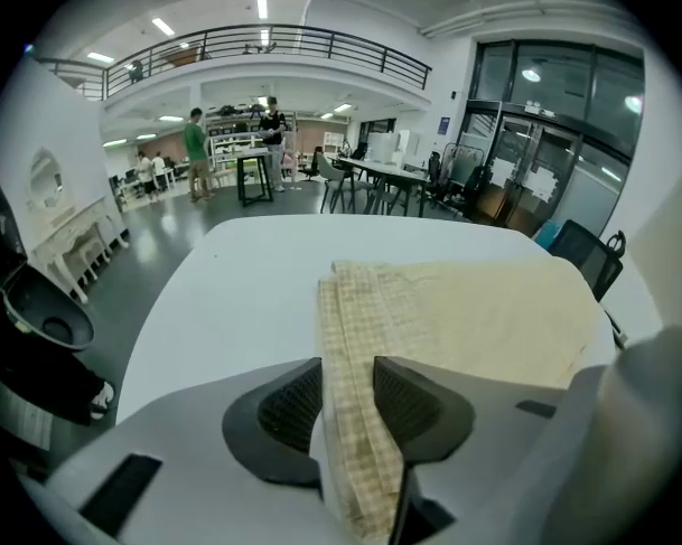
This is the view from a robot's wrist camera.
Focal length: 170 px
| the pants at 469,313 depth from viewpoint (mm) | 162 |
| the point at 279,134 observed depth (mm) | 2521 |
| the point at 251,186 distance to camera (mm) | 3331 |
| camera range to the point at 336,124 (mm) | 5310 |
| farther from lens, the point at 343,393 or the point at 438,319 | point at 438,319 |
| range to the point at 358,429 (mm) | 83 |
